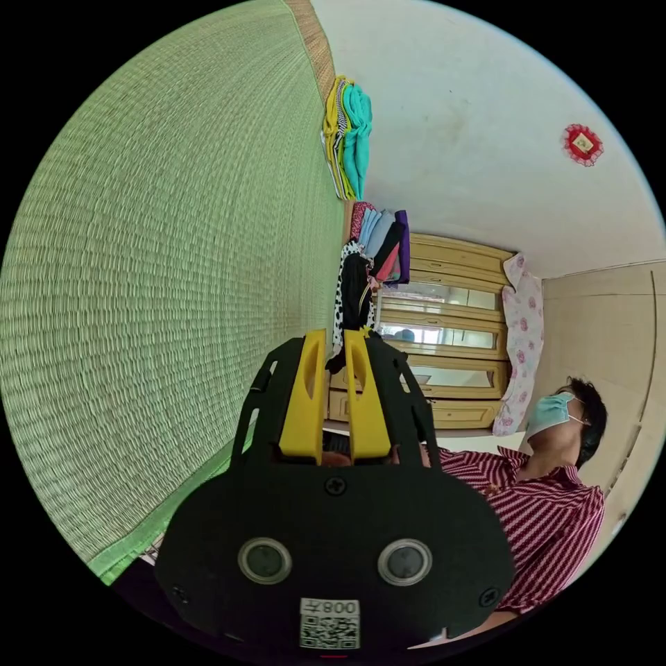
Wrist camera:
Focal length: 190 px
How far away from the viewer does the point at (300, 313) sit?
[1] 276 mm
[2] 478 mm
2
nearer the camera? the point at (228, 177) or the point at (193, 221)
[1] the point at (228, 177)
[2] the point at (193, 221)
2
How far into the scene is the point at (242, 311), counting from the camera?
[1] 253 mm
[2] 119 mm
1
Quick one: the point at (367, 222) nearer the lens than the point at (201, 200)?
[1] Yes
[2] No
2
What distance is there between the point at (242, 311) and the point at (300, 313)?
[1] 230 mm
[2] 137 mm
1
